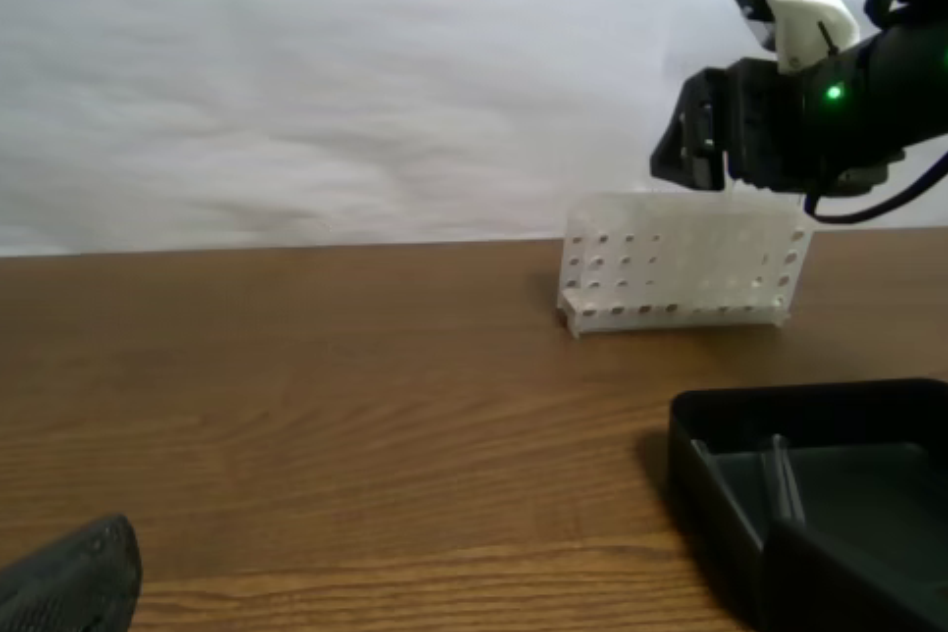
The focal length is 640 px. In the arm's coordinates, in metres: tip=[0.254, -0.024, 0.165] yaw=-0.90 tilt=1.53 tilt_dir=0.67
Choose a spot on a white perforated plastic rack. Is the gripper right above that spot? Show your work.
White perforated plastic rack: pixel (682, 260)
Where the gripper would land: below the picture
Offset right in the picture ≈ 0.169 m
Offset up in the picture ≈ 0.377 m
Picture right, in the arm's axes = (cos(yaw), sin(yaw)) = (cos(-0.90), sin(-0.90)) = (0.622, -0.783)
Picture up, in the arm's axes = (-sin(yaw), cos(yaw)) = (0.783, 0.622)
Move = offset right × picture right + offset up × picture up = 0.169 × (0.622, -0.783) + 0.377 × (0.783, 0.622) = (0.400, 0.102) m
Target = tip + move = (0.254, -0.024) + (0.400, 0.102) = (0.654, 0.078) m
Distance to move = √(0.400² + 0.102²) = 0.413 m
Lined up (within 0.02 m)? 0.413 ≥ 0.02, so no
